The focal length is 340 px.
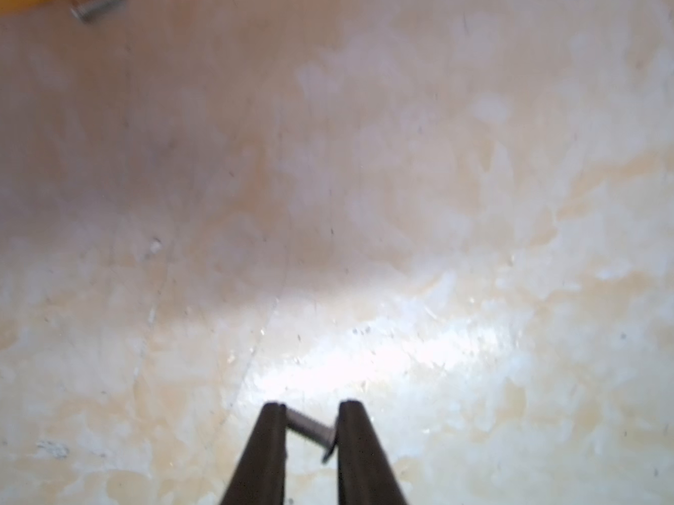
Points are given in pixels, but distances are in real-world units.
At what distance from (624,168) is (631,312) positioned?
65 millimetres

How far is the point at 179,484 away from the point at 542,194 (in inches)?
9.02

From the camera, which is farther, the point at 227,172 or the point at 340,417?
the point at 227,172

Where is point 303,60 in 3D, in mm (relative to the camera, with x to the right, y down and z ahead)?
(-16, -84, 153)

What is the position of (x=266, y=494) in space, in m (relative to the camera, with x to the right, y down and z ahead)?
(-0.014, 0.042, 0.066)

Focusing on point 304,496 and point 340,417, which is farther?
point 304,496

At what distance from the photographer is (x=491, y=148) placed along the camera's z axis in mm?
164

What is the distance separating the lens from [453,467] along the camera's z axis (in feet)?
0.614

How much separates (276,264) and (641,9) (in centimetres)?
19.8

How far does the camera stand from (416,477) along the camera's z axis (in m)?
0.187

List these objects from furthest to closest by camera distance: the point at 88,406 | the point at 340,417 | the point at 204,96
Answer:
the point at 88,406 > the point at 204,96 > the point at 340,417

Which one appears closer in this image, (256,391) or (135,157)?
(135,157)

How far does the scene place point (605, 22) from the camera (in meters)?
0.158

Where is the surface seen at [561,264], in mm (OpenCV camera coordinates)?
(106, 5, 174)

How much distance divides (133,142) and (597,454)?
0.894 ft

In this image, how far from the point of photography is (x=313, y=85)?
0.155 m

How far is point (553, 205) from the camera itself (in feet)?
0.557

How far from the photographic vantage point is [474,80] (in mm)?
159

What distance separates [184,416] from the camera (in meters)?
0.176

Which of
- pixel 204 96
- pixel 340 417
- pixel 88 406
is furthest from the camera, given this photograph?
pixel 88 406

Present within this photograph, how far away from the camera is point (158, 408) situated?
175mm

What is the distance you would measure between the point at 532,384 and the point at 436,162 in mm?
114

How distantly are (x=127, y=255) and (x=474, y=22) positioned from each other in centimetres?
19.5
